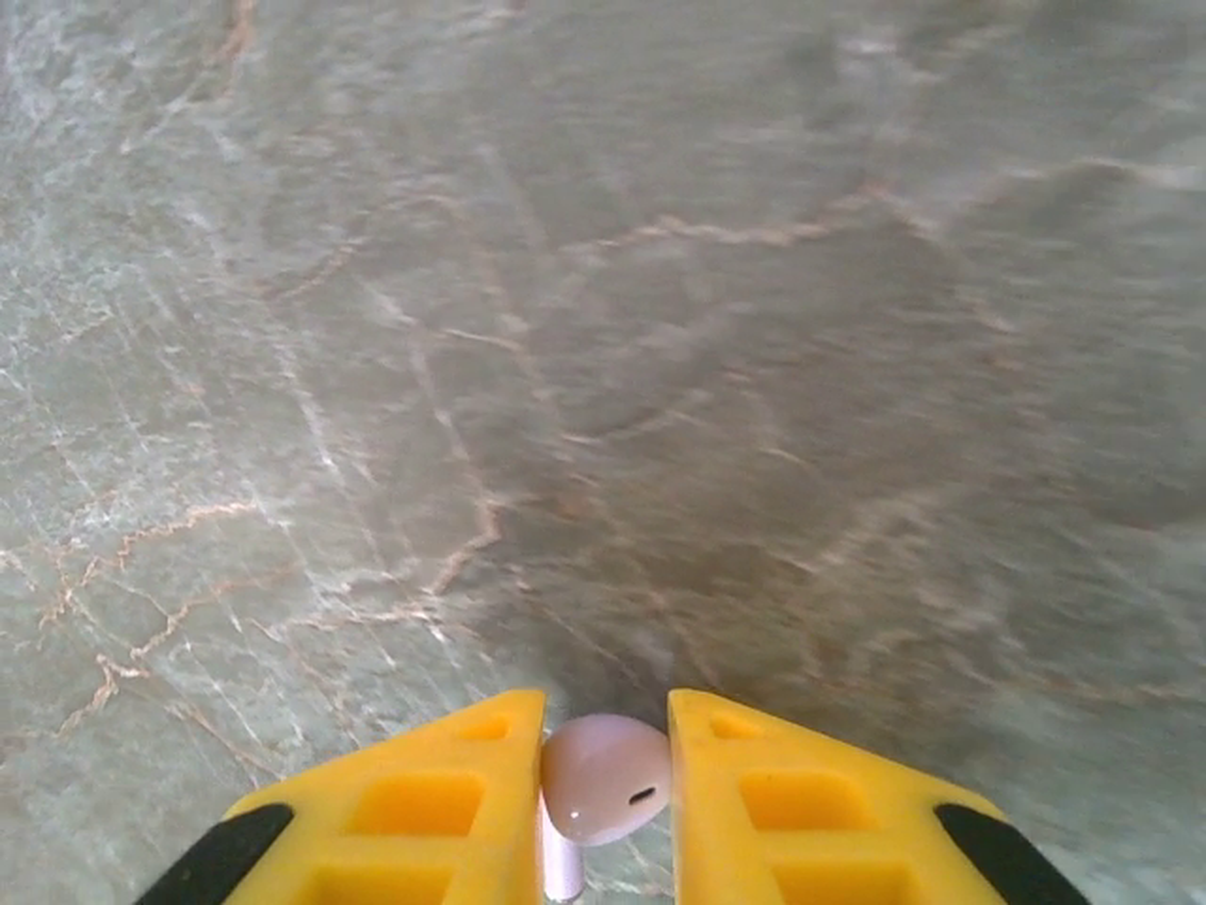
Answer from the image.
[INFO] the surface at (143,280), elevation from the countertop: 0 millimeters
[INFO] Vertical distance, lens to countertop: 72 millimeters
